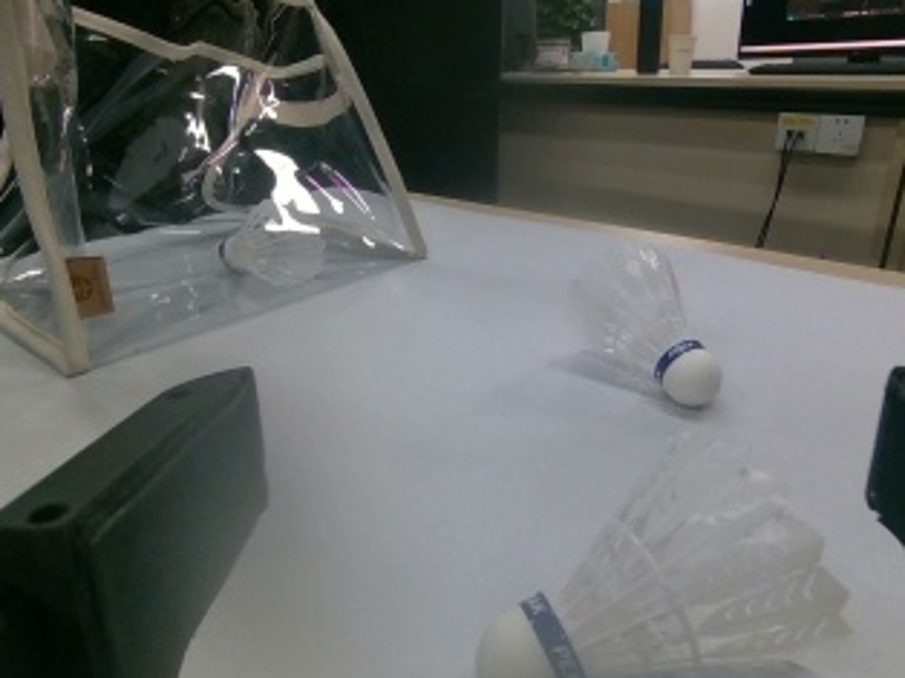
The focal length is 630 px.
[request] Quick check: is the white plastic shuttlecock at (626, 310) more than 20mm wide? Return a boolean.
[reply] True
[request] Does the bag at (194, 197) appear to the left or to the right of the white plastic shuttlecock in the frame?
[reply] left
[request] If someone slid the white plastic shuttlecock over to the bag at (194, 197), would it travel up or down in the frame?
[reply] up
